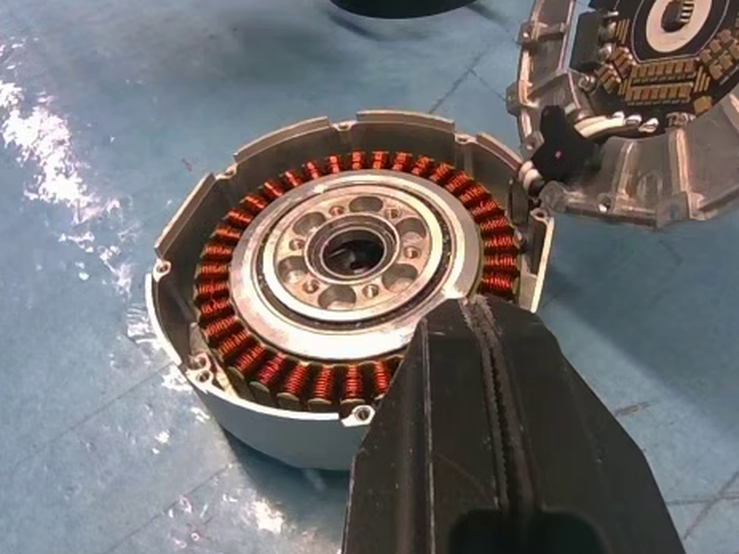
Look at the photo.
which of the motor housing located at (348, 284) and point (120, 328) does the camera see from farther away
The more distant is point (120, 328).
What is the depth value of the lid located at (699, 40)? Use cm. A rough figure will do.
Its depth is about 12 centimetres.
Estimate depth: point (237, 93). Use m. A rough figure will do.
Around 0.26 metres.
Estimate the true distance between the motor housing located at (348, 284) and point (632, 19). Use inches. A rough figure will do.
roughly 4 inches
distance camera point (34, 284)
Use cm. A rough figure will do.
I'd estimate 20 centimetres.
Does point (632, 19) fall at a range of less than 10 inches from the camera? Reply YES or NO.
YES
